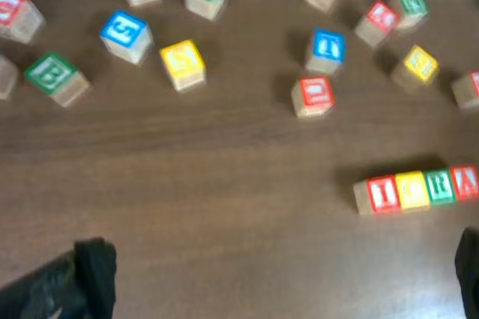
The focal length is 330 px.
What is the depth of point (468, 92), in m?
0.363
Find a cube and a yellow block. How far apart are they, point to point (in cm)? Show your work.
Cube: at (52, 74), depth ≈ 27.3 cm
Yellow block: at (410, 182), depth ≈ 31.0 cm
Difference in the image plane ≈ 33.0 cm
Depth difference = 31.0 - 27.3 = 3.7 cm
Straight-line distance = √(difference in the image plane² + depth difference²) = √(33.0² + 3.7²) = 33.2 cm
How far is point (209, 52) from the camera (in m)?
0.338
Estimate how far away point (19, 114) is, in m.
0.288
